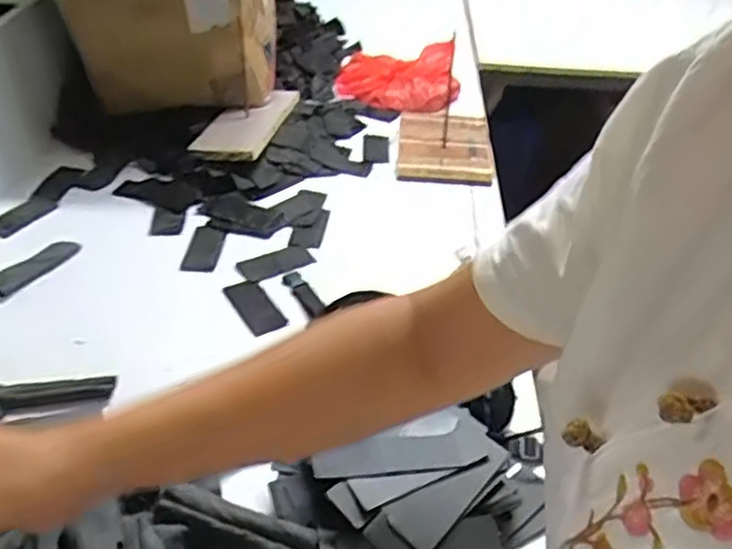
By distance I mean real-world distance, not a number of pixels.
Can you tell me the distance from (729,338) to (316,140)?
1.204 metres

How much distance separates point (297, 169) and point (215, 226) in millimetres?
200

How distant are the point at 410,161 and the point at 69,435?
1.081 meters

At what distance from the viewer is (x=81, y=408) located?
2.813ft

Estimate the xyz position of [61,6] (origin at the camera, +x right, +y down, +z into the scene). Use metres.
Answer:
(-0.521, -0.459, 1.192)

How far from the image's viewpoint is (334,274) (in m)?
1.138

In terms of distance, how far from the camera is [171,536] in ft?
2.094

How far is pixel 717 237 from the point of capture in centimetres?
27.2

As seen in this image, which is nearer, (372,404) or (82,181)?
(372,404)

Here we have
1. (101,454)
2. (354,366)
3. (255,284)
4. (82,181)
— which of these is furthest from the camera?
(82,181)

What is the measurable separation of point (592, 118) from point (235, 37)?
1.239m

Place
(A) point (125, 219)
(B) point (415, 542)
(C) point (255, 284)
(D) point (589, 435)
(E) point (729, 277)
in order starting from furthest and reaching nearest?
1. (A) point (125, 219)
2. (C) point (255, 284)
3. (B) point (415, 542)
4. (D) point (589, 435)
5. (E) point (729, 277)

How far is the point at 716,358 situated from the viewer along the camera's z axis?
26.1 cm

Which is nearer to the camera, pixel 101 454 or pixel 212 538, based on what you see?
pixel 101 454

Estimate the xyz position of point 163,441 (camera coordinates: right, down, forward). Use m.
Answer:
(-0.112, 0.093, 0.386)

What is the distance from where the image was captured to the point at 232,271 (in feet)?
3.676

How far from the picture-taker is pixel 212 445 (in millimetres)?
399

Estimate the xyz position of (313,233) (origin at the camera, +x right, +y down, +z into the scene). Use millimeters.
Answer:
(-90, -70, 1187)

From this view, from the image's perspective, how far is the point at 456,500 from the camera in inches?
26.52

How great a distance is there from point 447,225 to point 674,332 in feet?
3.276

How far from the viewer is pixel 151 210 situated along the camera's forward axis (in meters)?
1.215

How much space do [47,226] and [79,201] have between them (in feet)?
0.373
